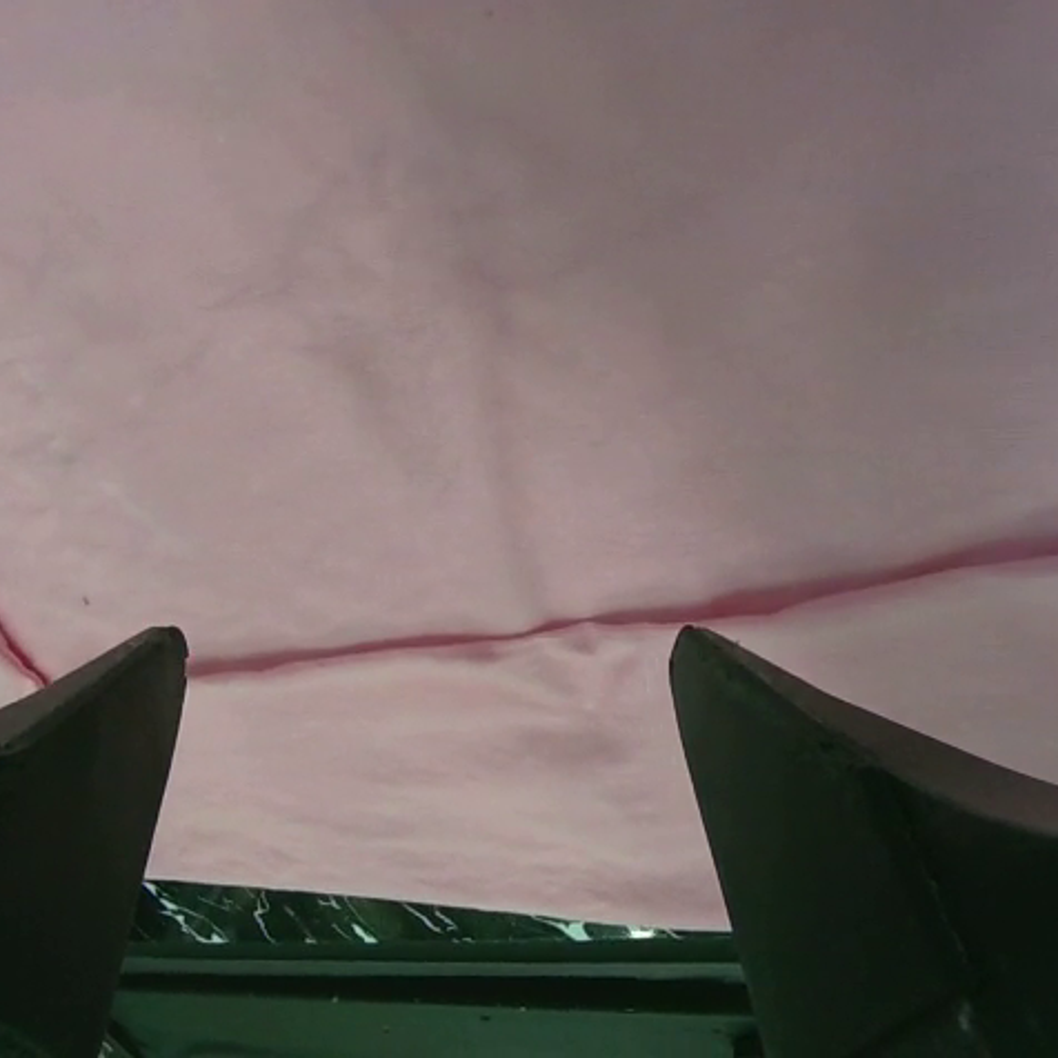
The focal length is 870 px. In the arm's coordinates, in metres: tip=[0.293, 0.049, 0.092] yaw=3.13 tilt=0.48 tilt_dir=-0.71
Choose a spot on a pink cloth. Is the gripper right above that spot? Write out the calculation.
Pink cloth: pixel (423, 347)
Spot straight below the gripper: (550, 447)
Error right in the picture ≈ -0.032 m
Error up in the picture ≈ 0.022 m
Picture right, in the arm's axes = (cos(yaw), sin(yaw)) = (cos(3.13), sin(3.13)) = (-1.000, 0.012)
Picture up, in the arm's axes = (-sin(yaw), cos(yaw)) = (-0.012, -1.000)
Move = error right × picture right + error up × picture up = -0.032 × (-1.000, 0.012) + 0.022 × (-0.012, -1.000) = (0.032, -0.022) m
Goal = tip + move = (0.293, 0.049) + (0.032, -0.022) = (0.325, 0.027) m
Distance to move = √(0.032² + (-0.022)²) = 0.039 m
Lined up (within 0.02 m)? 0.039 ≥ 0.02, so no
